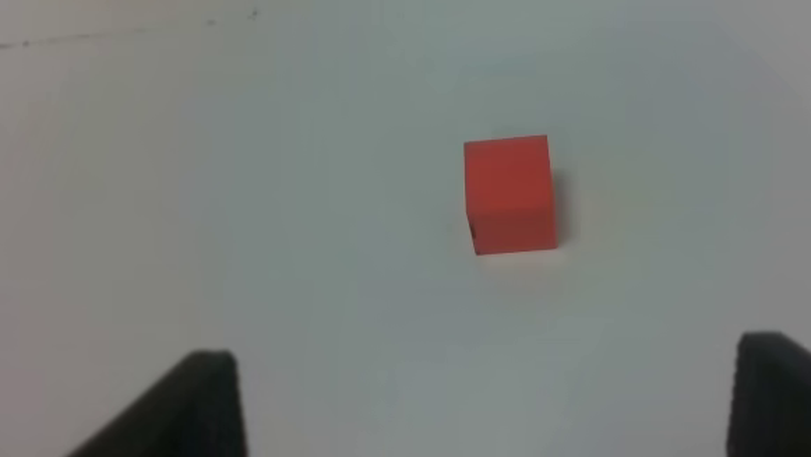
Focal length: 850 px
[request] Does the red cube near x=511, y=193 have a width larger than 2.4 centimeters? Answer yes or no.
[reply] Yes.
